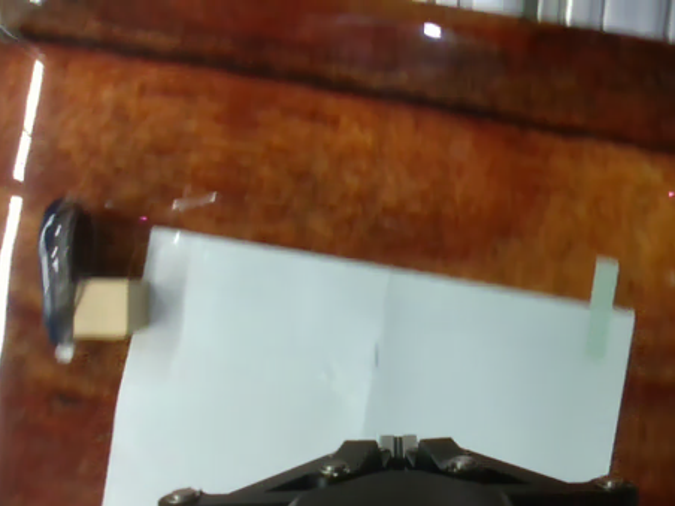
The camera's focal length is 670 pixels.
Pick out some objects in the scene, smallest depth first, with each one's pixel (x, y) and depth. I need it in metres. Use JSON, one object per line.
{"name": "wooden block", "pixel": [106, 308], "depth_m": 0.382}
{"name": "pale green tape strip", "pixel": [605, 281], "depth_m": 0.407}

